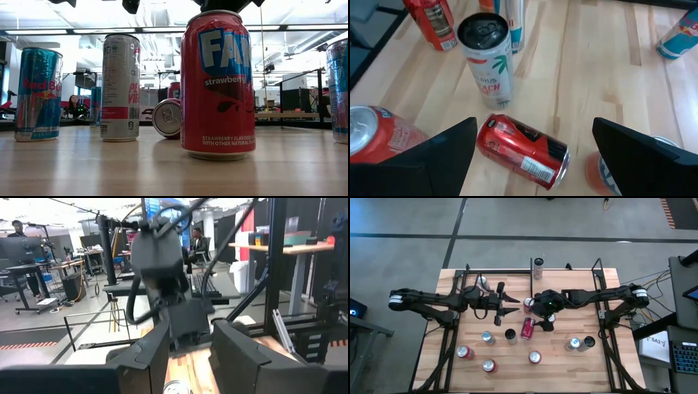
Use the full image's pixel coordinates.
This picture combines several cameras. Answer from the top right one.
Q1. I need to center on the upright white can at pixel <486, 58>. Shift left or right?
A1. left

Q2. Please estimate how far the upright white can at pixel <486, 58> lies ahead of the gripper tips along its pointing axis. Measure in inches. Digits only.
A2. 3.7

